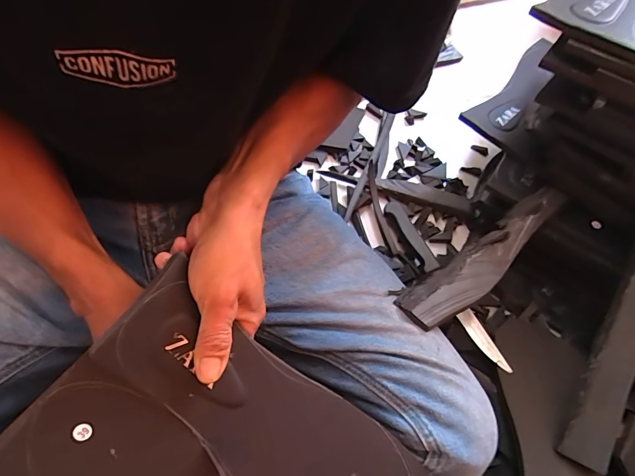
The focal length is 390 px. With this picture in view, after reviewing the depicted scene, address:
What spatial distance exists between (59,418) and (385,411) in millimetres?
236

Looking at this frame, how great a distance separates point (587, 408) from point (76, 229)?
48.5 centimetres

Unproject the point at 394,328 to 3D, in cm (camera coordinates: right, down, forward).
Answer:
(7.1, 8.3, 35.8)

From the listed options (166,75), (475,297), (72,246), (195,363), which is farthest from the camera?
(475,297)

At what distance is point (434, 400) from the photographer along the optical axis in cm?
32.3

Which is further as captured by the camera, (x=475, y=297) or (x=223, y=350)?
(x=475, y=297)

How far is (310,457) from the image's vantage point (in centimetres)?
29.1

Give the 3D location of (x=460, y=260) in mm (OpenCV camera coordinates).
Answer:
(152, 24, 411)

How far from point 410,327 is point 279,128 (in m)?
0.213

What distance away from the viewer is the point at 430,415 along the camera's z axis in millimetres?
317

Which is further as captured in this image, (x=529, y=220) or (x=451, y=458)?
(x=529, y=220)

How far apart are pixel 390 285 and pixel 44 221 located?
0.296 metres

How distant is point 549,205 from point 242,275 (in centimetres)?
39.9

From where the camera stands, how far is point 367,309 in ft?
1.208

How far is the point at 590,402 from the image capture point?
37.7 centimetres

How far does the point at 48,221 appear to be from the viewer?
0.283 meters

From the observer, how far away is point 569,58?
0.369 metres

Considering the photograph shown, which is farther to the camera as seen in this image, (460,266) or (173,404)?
(460,266)

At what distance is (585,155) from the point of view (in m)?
0.426

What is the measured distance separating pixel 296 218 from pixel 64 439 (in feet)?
0.851

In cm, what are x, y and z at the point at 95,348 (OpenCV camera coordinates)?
(-13.5, 6.7, 23.6)

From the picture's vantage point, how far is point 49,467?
24.4 cm

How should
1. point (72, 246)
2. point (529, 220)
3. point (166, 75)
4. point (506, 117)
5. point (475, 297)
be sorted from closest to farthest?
point (166, 75), point (72, 246), point (475, 297), point (529, 220), point (506, 117)
